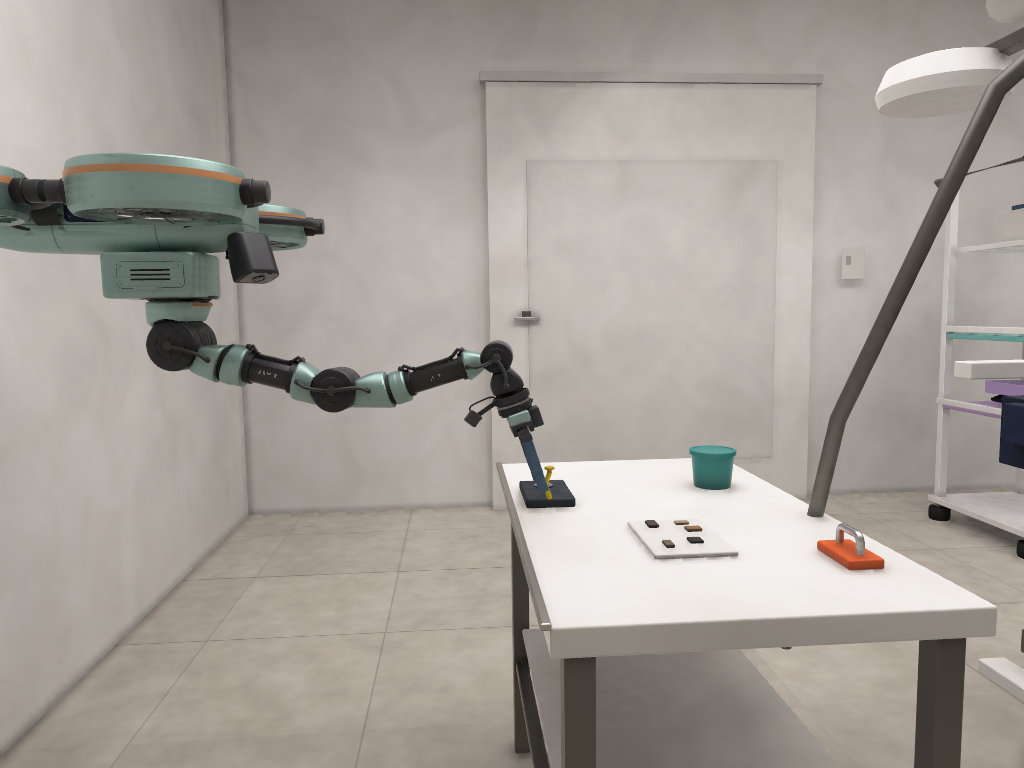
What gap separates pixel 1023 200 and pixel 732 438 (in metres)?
2.19

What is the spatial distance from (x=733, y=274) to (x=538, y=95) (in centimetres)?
142.8

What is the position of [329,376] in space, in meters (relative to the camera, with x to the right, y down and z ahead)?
(-0.328, -0.013, 1.310)

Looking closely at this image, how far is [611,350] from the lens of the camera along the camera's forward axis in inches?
157.67

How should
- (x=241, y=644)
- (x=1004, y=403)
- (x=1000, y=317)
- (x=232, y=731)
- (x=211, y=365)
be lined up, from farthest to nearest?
(x=1000, y=317) → (x=241, y=644) → (x=232, y=731) → (x=1004, y=403) → (x=211, y=365)

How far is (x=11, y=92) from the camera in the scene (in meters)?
1.95

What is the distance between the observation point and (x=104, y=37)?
2477 mm

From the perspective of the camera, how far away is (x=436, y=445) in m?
4.08

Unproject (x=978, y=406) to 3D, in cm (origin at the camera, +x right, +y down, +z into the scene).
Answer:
(218.6, 10.5, 341.9)

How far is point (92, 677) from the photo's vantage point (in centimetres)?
223.3

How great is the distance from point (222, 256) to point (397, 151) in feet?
3.49

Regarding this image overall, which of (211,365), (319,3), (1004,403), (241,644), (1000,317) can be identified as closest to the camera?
(211,365)

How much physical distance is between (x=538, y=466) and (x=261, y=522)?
2989 millimetres

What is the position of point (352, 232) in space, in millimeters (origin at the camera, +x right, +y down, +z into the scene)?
(-860, -817, 3935)

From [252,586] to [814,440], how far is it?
123.36 inches

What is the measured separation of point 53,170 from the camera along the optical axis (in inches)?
84.31

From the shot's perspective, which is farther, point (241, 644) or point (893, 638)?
point (241, 644)

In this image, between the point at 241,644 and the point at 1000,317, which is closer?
the point at 241,644

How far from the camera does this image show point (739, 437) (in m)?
4.11

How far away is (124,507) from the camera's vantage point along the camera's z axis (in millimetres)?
2546

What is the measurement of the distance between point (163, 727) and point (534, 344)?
8.340ft

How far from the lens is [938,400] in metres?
3.70

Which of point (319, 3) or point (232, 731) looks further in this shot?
point (319, 3)
